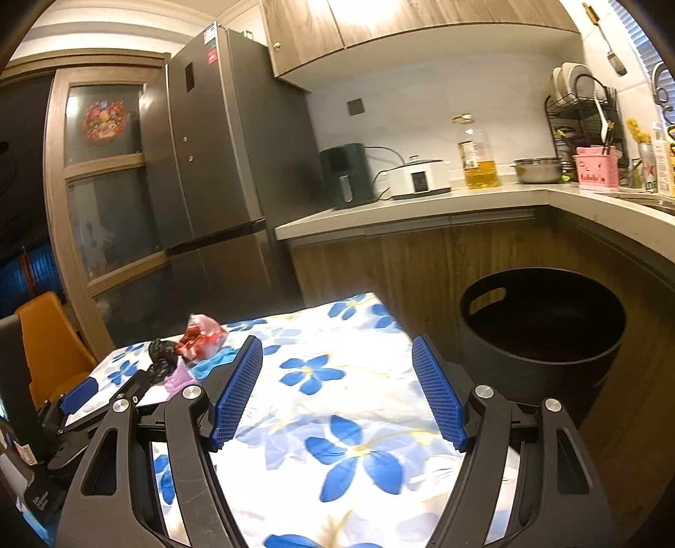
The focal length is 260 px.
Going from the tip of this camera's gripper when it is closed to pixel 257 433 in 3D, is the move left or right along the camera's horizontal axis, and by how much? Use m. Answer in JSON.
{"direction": "left", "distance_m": 0.087}

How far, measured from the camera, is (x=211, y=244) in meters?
1.000

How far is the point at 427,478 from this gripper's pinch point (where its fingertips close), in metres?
0.159

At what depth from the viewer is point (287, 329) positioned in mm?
502

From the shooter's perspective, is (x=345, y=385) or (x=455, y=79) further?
(x=455, y=79)

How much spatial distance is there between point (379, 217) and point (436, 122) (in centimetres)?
74.1

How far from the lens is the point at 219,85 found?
2.356ft

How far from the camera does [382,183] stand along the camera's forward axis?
4.040 feet

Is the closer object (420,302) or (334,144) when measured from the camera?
(420,302)

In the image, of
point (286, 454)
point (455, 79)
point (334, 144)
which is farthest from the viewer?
point (334, 144)

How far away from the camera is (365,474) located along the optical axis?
179mm

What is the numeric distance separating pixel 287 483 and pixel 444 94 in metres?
1.514

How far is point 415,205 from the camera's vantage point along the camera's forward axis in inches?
30.37

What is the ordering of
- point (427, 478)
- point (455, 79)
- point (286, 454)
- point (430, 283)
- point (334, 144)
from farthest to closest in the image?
point (334, 144) > point (455, 79) > point (430, 283) > point (286, 454) > point (427, 478)

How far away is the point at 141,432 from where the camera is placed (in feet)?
0.191

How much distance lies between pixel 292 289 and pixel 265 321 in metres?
0.497

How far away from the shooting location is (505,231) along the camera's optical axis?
2.264ft

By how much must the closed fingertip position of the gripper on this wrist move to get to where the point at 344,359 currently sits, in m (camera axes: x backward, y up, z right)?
(-0.239, -0.086, 0.011)

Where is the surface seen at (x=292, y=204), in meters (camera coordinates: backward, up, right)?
(-1.109, 0.312, -0.191)

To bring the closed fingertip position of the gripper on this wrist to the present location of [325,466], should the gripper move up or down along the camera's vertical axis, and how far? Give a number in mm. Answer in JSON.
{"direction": "down", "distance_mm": 140}

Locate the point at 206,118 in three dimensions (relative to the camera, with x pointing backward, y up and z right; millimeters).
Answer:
(-789, 611, -502)

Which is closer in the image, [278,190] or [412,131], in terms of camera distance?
[278,190]

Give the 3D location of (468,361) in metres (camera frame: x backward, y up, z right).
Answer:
(-0.235, -0.089, 0.137)

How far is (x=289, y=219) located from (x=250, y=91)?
597 millimetres

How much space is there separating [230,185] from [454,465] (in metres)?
0.979

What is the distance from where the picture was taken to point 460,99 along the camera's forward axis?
3.240 feet

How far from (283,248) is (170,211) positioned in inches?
24.47
